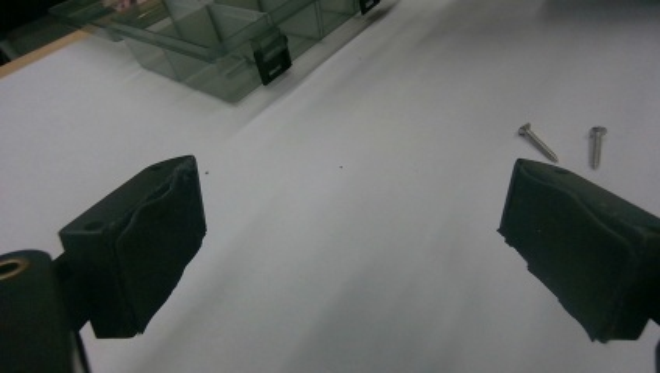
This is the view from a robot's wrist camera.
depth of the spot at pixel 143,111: 9.6 inches.
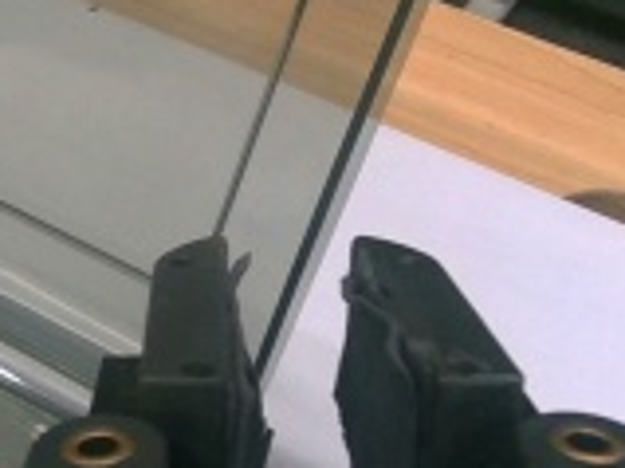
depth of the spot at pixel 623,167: 10.0 inches.
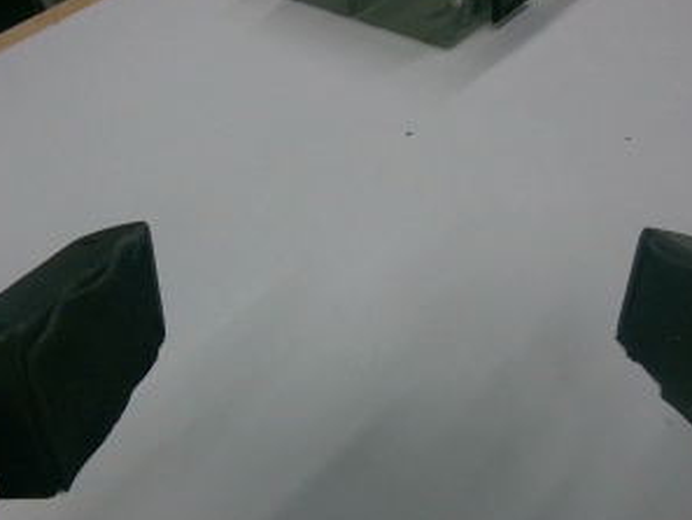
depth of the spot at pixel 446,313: 5.6 inches.
